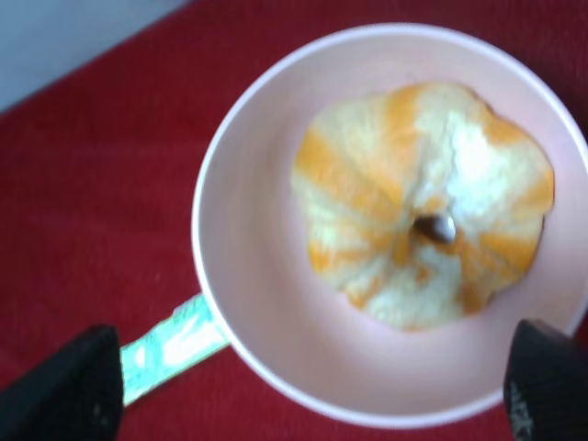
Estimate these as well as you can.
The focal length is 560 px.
<question>In which direction and by how much should the end effector translate sideways to align with the bowl at column 358, row 371?
(a) 2.2cm to the right (b) 2.2cm to the left</question>
<answer>a</answer>
<question>Based on the wrist camera, what up or down move of the end effector aligns it with the bowl at column 358, row 371?
(a) 7.3cm down (b) 7.3cm up</question>
<answer>a</answer>
<question>Ignoring left-right and up-down, how far ahead of the fingers along the approach axis is the bowl at column 358, row 371?
(a) 18.5cm (b) 9.0cm (c) 4.4cm</question>
<answer>b</answer>
